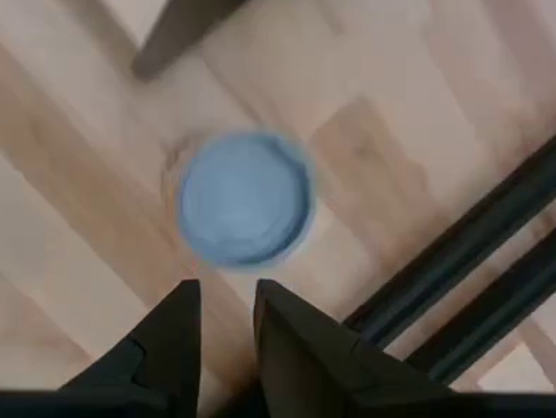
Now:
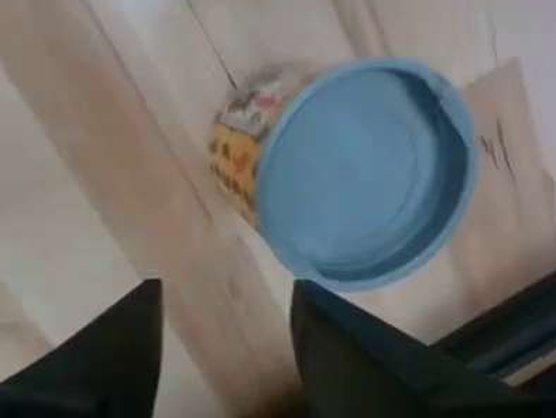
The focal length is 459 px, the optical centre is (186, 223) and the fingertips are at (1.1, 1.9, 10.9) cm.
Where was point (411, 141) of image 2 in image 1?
[277, 173]
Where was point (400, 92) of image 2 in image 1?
[262, 148]
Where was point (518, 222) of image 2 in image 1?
[402, 203]
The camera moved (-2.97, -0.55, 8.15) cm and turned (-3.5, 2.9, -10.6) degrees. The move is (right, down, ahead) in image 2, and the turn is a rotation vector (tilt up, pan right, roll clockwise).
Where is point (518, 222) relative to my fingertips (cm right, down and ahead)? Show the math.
In image 1: (402, 203)
Lens distortion: small
Corrected for the turn = (402, 203) rotated by (3.5, -2.9, 10.6) degrees = (377, 213)
Disparity in x = 377 − 518 = -141 px
Pixels from centre = 377 − 186 = 191 px
Depth = (focal length × move right − pixels from centre × move ahead) ÷ disparity = (459 × (-2.97) − 191 × 8.15) ÷ (-141) = (-1363.23 − 1556.65) ÷ (-141) = -2919.88 ÷ (-141) = 20.7 cm
Right of the camera ≈ 15.2 cm
Down from the camera ≈ -0.1 cm
Offset = (right, down, depth) − fingertips = (15.2, -0.1, 20.7) − (1.1, 1.9, 10.9) = (14.1, -2.0, 9.8) cm
If I closed now, would that point be between the fingertips? no
